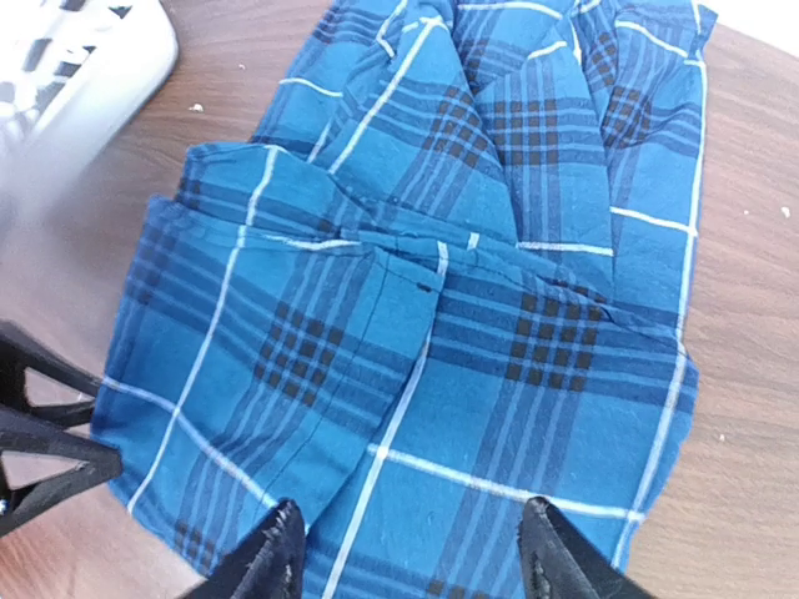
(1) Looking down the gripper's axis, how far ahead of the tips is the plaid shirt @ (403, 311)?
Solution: about 3.6 inches
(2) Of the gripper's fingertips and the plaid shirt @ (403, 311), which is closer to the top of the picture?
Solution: the plaid shirt @ (403, 311)
